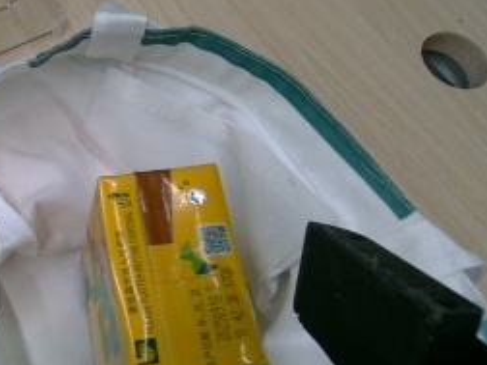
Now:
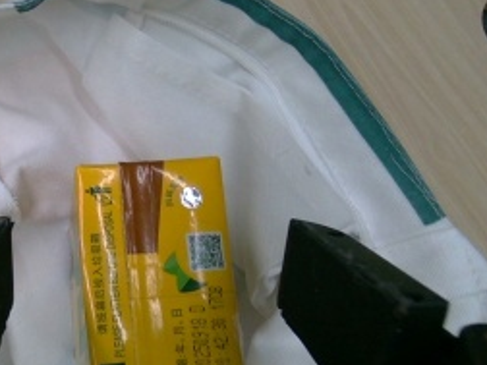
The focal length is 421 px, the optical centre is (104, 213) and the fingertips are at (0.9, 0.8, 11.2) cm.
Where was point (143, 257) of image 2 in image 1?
[162, 247]
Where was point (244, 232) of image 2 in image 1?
[243, 243]
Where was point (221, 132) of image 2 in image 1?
[212, 158]
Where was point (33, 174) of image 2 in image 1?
[47, 207]
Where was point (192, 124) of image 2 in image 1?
[186, 154]
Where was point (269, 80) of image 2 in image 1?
[248, 111]
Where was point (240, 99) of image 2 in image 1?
[225, 129]
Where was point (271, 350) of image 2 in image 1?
[281, 350]
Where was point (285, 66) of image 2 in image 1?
[260, 98]
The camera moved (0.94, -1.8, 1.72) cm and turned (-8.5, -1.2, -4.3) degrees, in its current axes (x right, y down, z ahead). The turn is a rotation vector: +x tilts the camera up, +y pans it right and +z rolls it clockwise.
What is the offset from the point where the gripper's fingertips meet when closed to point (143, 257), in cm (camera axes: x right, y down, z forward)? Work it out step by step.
Same point in image 1: (162, 247)
Lens distortion: small
With the camera's turn undone = (162, 247) rotated by (8.5, 1.2, 4.3) degrees = (171, 189)
Parallax in y = 189 − 257 = -68 px
Pixels from centre = 189 − 213 = -24 px
Depth = (focal length × move down − pixels from centre × move ahead) / parallax = (421 × (-1.8) − (-24) × 1.72) / (-68) = (-757.8 − (-41.28)) / (-68) = -716.52 / (-68) = 10.5 cm
Right of the camera = (x − centre x) × depth / focal length = (143 − 104) × 10.5 / 421 = 1.0 cm
Down from the camera = (y − centre y) × depth / focal length = (257 − 213) × 10.5 / 421 = 1.1 cm
From the fingertips = (right, down, depth) − fingertips = (1.0, 1.1, 10.5) − (0.9, 0.8, 11.2) = (0.1, 0.3, -0.7) cm
Between the fingers? yes
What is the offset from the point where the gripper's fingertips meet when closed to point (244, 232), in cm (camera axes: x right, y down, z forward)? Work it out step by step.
Same point in image 1: (243, 243)
Lens distortion: small
With the camera's turn undone = (243, 243) rotated by (8.5, 1.2, 4.3) degrees = (252, 191)
Parallax in y = 191 − 232 = -41 px
Pixels from centre = 191 − 213 = -22 px
Depth = (focal length × move down − pixels from centre × move ahead) / parallax = (421 × (-1.8) − (-22) × 1.72) / (-41) = (-757.8 − (-37.84)) / (-41) = -719.96 / (-41) = 17.6 cm
Right of the camera = (x − centre x) × depth / focal length = (244 − 104) × 17.6 / 421 = 5.9 cm
Down from the camera = (y − centre y) × depth / focal length = (232 − 213) × 17.6 / 421 = 0.8 cm
From the fingertips = (right, down, depth) − fingertips = (5.9, 0.8, 17.6) − (0.9, 0.8, 11.2) = (5.0, 0.0, 6.4) cm
Between the fingers? no
